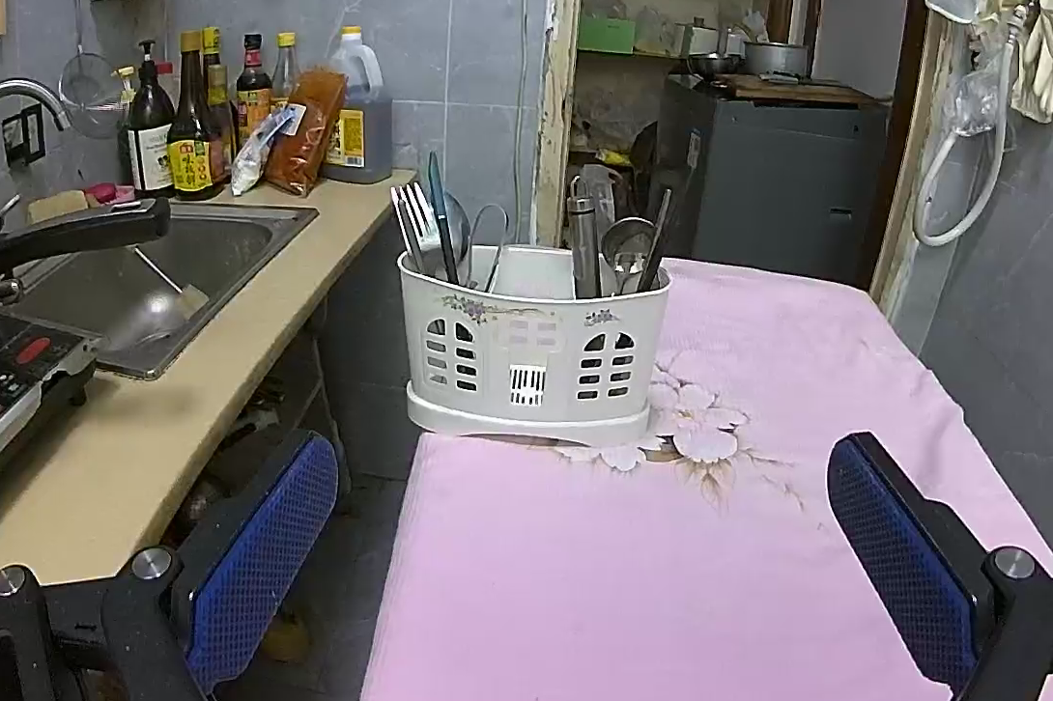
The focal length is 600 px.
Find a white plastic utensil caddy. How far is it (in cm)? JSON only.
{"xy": [514, 359], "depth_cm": 39.0}
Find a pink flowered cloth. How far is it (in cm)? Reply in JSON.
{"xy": [642, 647], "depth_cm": 27.5}
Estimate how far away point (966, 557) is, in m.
0.065
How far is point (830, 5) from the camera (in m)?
1.743
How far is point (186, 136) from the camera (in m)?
0.737
